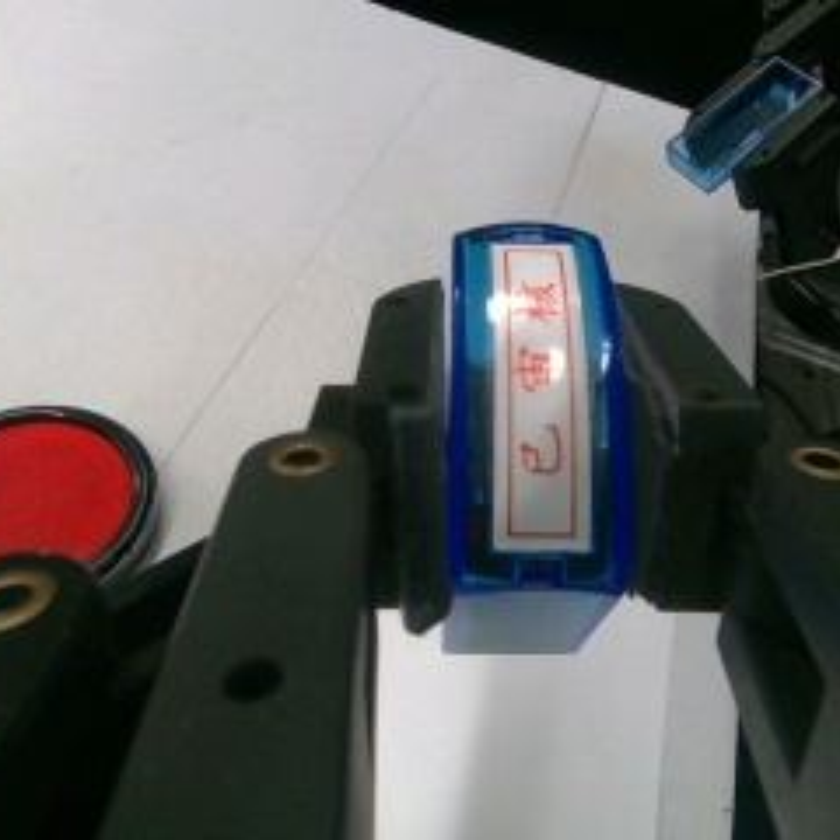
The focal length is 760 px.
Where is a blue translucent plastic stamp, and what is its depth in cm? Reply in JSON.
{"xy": [537, 404], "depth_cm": 9.6}
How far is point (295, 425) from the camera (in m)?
0.269
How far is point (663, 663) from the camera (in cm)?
24.3
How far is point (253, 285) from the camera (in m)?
0.306
